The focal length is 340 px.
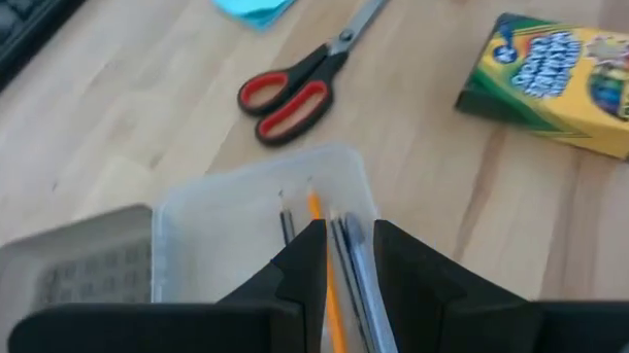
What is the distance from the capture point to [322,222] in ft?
0.342

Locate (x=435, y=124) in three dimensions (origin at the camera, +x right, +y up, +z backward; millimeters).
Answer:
(85, 37, -233)

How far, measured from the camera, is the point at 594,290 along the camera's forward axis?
0.556 feet

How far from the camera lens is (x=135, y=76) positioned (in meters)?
0.333

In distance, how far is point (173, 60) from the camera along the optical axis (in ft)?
1.086

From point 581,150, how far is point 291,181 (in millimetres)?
187

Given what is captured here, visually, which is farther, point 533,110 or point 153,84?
point 153,84

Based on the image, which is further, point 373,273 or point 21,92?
point 21,92

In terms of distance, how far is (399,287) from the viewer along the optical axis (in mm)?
81

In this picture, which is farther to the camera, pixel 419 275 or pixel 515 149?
pixel 515 149

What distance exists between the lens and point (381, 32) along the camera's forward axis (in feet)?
0.929

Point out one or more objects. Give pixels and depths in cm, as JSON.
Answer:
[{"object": "orange pencil", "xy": [335, 317], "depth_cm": 18.3}, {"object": "blue pen", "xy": [356, 259], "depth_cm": 20.0}, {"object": "dark pencil", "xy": [288, 225], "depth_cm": 22.1}]

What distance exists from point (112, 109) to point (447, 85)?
11.79 inches

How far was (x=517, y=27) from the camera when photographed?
0.221m

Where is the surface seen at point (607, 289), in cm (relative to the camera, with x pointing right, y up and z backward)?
(15.2, -5.9, -16.8)

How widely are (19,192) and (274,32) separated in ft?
0.893

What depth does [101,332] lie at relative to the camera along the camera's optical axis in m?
0.037

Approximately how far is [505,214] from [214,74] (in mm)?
261
